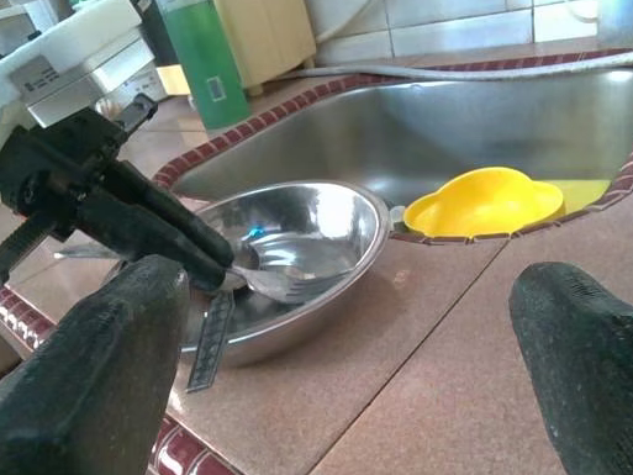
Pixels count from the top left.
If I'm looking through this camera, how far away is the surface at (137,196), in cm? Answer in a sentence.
The surface at (137,196) sits 23.7 cm from the camera.

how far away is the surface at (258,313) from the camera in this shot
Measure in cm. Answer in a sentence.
From the viewpoint of this photo, the surface at (258,313) is 24.0 cm away.

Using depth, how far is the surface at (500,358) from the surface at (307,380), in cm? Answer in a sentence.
The straight-line distance between the surface at (500,358) and the surface at (307,380) is 7.3 cm.

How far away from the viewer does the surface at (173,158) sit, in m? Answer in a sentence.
The distance between the lens and the surface at (173,158) is 0.545 m.

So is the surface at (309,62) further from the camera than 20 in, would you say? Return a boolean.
true

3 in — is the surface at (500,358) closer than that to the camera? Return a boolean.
false

